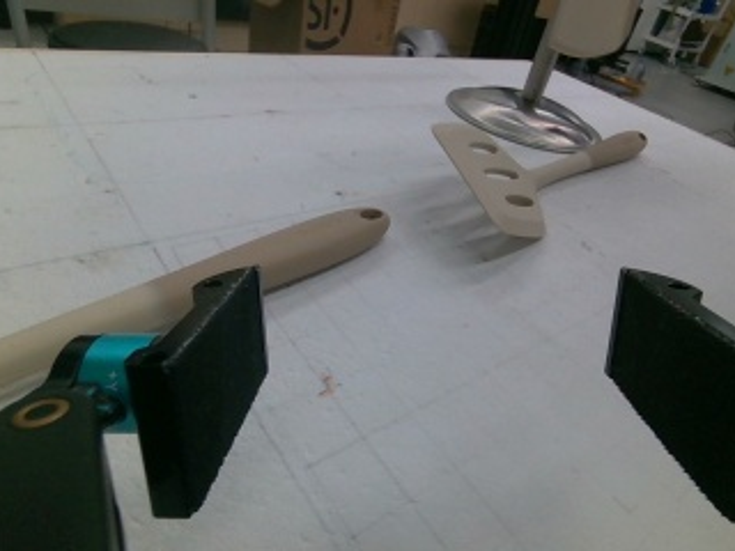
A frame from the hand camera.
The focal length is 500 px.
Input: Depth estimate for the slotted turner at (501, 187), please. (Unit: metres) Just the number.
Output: 0.26
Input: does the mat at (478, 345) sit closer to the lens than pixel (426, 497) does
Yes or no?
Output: no
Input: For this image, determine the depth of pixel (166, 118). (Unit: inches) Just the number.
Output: 13
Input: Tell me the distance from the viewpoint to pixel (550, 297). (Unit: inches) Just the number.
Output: 9
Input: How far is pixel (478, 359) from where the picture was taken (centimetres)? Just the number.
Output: 20
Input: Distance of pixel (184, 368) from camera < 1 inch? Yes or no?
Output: no
